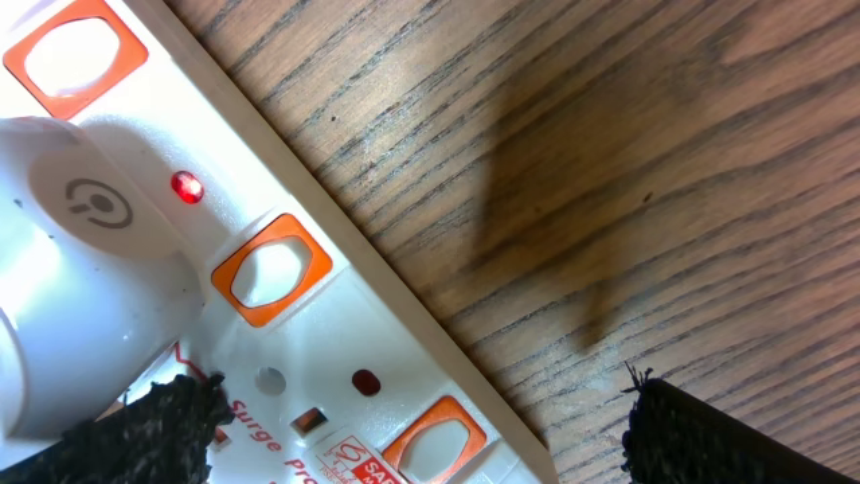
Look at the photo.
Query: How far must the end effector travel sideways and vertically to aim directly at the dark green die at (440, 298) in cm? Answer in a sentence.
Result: I don't see any dark green die in this image.
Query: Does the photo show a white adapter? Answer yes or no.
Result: yes
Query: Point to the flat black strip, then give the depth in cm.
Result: This photo doesn't show any flat black strip.
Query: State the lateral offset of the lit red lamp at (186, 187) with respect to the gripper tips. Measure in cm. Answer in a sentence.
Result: The side-to-side move that centers the gripper on the lit red lamp at (186, 187) is 4.8cm to the left.
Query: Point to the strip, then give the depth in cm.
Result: (336, 351), 9.5cm
